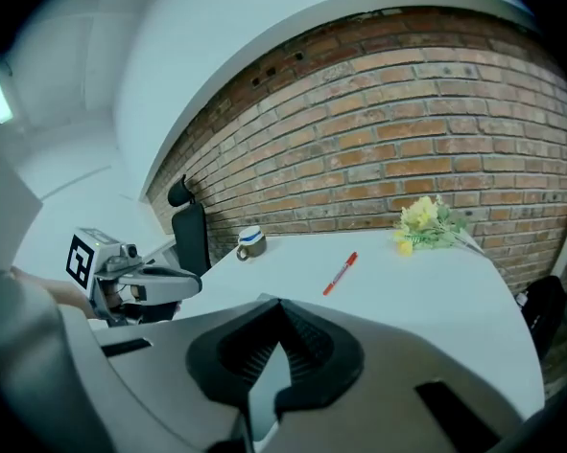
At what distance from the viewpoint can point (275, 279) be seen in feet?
1.167

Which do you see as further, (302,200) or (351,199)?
(302,200)

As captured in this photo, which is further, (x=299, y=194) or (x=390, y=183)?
(x=299, y=194)

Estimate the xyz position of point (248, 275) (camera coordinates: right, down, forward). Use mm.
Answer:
(-101, 143, 405)

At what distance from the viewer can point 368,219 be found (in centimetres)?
49.5

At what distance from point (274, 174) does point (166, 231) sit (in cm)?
211.8

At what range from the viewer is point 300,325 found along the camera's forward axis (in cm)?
8.0

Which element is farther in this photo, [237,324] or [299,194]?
[299,194]

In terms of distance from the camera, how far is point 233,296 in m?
0.337

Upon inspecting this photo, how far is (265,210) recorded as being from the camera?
71.5 centimetres

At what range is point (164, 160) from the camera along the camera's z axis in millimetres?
1008

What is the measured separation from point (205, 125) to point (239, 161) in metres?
0.315

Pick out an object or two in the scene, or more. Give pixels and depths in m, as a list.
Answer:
- pen (339, 273): 0.301 m

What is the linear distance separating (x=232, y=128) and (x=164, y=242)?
157.3cm

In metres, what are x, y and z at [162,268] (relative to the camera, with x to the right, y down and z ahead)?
(-0.186, 0.064, 0.179)

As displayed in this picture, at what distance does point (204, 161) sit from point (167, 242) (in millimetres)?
1195

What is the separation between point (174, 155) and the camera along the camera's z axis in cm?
90.3

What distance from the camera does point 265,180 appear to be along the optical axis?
2.088 feet
